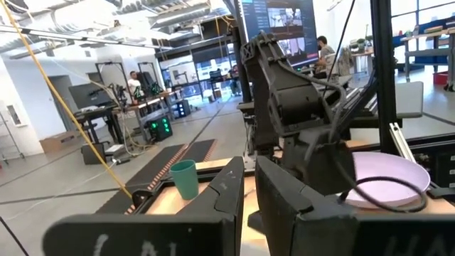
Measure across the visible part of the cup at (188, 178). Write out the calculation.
Real size ≈ 6.7 cm
Endpoints: (175, 184), (196, 175)
Apparent size = √((196 − 175)² + (184 − 175)²) = 23 px
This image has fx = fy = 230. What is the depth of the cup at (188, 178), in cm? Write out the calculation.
Distance = focal length × real size ÷ apparent size = 230 × 6.7 ÷ 23 = 67.0 cm
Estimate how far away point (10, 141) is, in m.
5.454
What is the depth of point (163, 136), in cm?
523.5
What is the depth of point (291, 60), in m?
1.355
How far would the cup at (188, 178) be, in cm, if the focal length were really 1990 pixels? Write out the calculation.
Distance = focal length × real size ÷ apparent size = 1990 × 6.7 ÷ 23 = 579.7 cm
